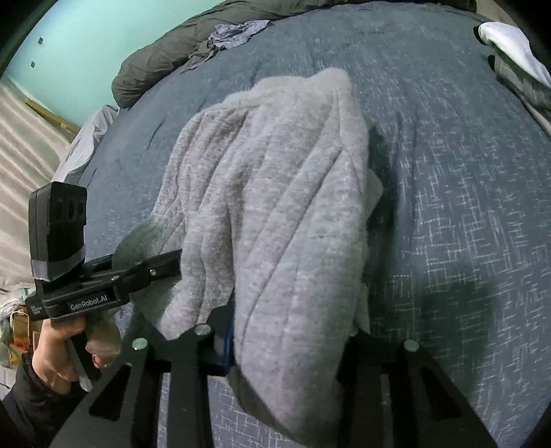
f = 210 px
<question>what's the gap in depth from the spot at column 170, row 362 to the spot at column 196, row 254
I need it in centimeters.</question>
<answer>By about 7.2 centimetres.</answer>
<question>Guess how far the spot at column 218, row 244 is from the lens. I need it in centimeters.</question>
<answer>12.5 centimetres or so.</answer>
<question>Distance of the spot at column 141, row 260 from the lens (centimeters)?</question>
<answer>Estimated at 15.4 centimetres.</answer>
